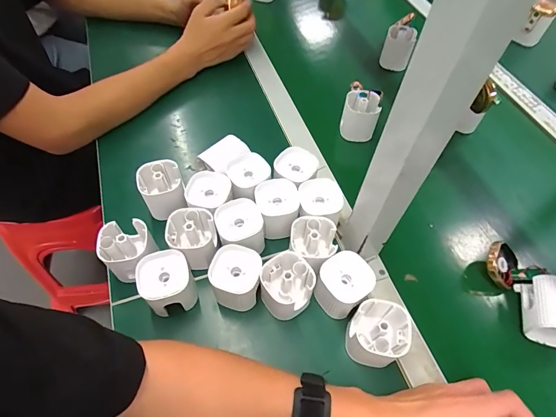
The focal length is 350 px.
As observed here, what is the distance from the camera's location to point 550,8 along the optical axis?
70.4cm

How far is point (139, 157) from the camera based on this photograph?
564mm

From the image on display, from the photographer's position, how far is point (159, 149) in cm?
56.9

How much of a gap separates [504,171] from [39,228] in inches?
37.65

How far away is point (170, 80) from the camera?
0.658 m

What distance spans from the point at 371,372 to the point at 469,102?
11.96 inches

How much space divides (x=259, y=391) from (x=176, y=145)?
0.399 meters

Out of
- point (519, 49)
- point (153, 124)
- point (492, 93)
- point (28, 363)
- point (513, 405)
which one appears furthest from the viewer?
point (519, 49)

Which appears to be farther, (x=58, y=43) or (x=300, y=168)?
(x=58, y=43)

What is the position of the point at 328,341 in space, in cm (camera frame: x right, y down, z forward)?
(6.0, 15.9, 41.7)

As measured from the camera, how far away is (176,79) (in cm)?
66.1

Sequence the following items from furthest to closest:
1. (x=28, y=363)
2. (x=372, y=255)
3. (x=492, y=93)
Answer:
(x=492, y=93), (x=372, y=255), (x=28, y=363)

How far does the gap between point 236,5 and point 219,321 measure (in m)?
0.541

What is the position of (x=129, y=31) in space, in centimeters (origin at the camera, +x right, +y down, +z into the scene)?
(-36.7, -43.7, 86.1)

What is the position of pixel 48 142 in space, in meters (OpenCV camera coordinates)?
(-0.352, -0.101, 0.536)

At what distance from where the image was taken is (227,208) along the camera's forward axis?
0.433 metres

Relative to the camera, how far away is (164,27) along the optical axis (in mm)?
800

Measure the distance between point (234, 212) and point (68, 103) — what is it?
0.318 meters

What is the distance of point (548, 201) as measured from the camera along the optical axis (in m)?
0.567

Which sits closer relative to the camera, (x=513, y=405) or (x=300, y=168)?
(x=513, y=405)

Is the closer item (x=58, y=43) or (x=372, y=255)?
(x=372, y=255)

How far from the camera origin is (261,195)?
448 mm

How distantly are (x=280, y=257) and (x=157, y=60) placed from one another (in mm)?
445
